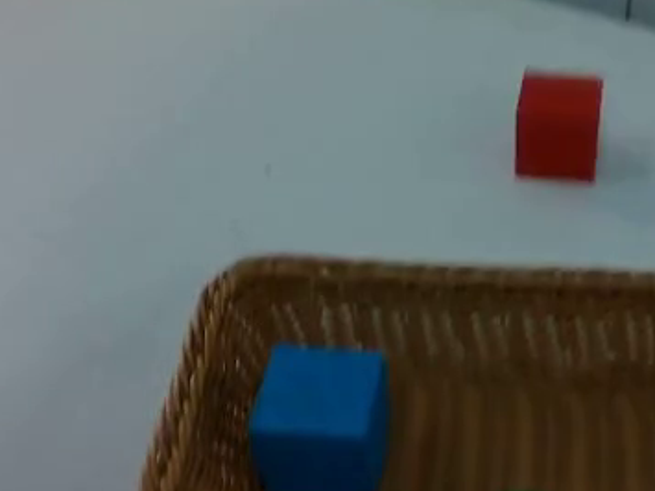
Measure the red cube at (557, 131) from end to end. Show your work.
Real size ≈ 6.3 cm
Edges: (553, 179), (562, 74)
Size in pixels = √((562 − 553)² + (179 − 74)²) = 105 px
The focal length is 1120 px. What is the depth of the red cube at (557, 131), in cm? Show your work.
Distance = focal length × real size ÷ size in pixels = 1120 × 6.3 ÷ 105 = 67.2 cm
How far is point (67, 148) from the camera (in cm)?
72.3
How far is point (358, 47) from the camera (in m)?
0.815
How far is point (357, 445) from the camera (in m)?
0.461
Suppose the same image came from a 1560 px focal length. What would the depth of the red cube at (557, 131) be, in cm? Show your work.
Distance = focal length × real size ÷ size in pixels = 1560 × 6.3 ÷ 105 = 93.6 cm
